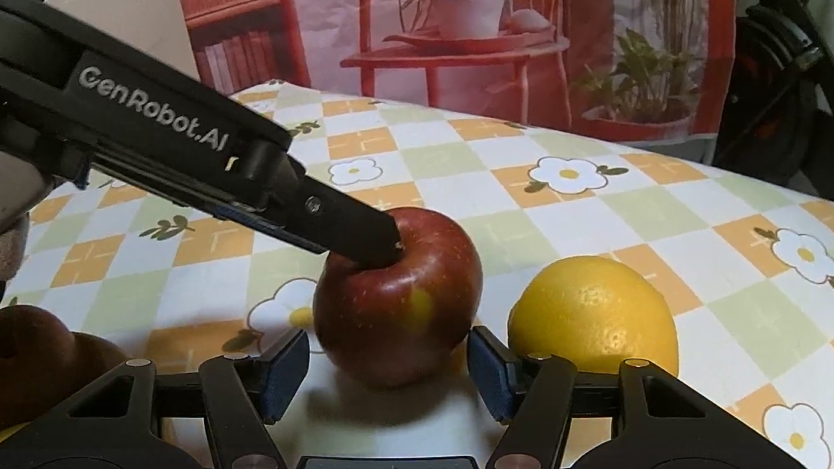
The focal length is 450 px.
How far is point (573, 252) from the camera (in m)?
0.221
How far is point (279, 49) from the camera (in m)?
0.742
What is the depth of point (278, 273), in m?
0.236
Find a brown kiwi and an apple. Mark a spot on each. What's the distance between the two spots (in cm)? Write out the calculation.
Brown kiwi: pixel (19, 351), depth ≈ 12.4 cm
Apple: pixel (399, 297), depth ≈ 12.5 cm
Gap across the image ≈ 14.9 cm
Depth gap = 12.5 - 12.4 = 0.1 cm
Straight-line distance = √(gap across the image² + depth gap²) = √(14.9² + 0.1²) = 14.9 cm
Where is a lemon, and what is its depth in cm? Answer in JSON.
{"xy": [593, 315], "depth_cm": 12.0}
